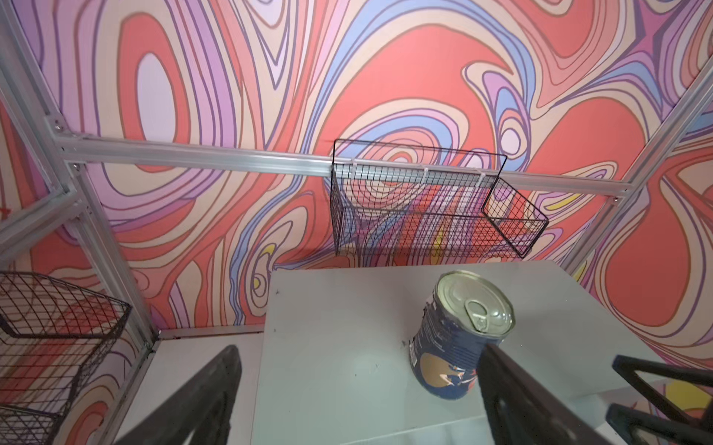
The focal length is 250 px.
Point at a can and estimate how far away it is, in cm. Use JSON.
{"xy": [469, 316], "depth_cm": 22.6}
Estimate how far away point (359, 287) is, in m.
0.375
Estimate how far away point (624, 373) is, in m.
0.244
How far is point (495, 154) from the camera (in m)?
0.574
